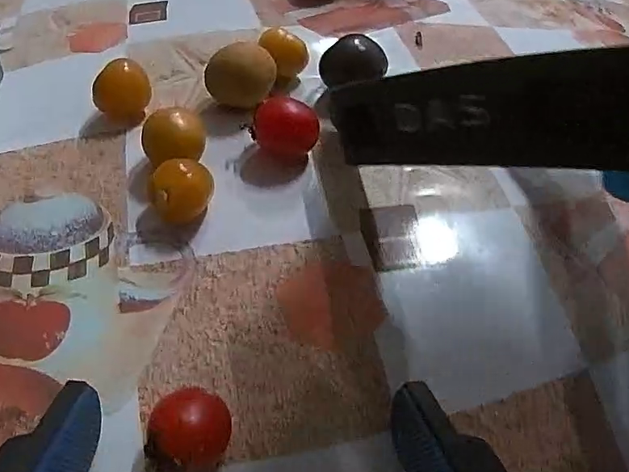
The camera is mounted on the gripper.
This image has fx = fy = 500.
The small red tomato near (188, 429) is approximately 1.9 cm in width.
Measured from the camera, the small red tomato near (188, 429) is 10.3 cm away.
